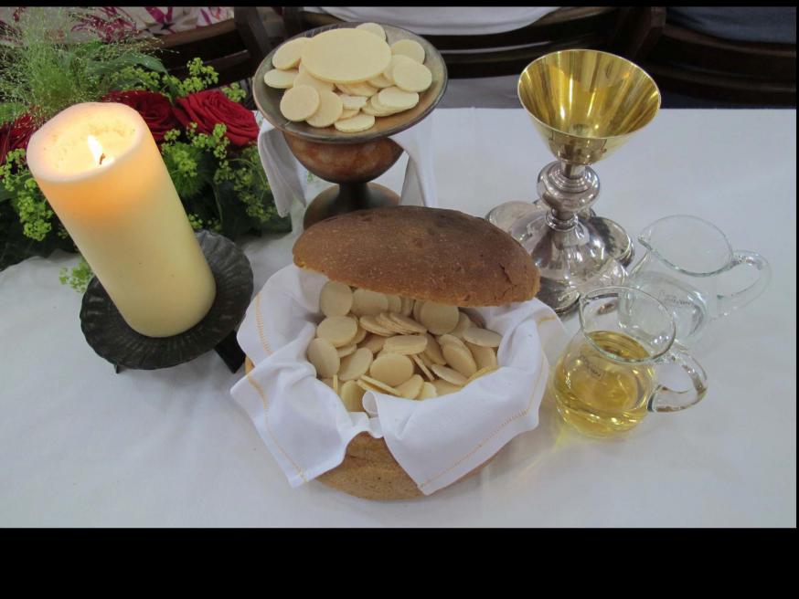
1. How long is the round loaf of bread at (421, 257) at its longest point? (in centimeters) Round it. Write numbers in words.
Eighteen centimetres
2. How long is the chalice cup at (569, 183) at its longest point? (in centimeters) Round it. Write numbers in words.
Twenty-four centimetres
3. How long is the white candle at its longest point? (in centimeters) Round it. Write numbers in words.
Eighteen centimetres
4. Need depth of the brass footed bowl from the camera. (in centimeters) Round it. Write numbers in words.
Sixty-four centimetres
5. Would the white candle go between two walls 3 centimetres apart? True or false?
False
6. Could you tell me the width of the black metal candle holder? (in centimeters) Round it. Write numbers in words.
Fourteen centimetres
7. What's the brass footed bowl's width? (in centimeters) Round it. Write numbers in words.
Sixteen centimetres
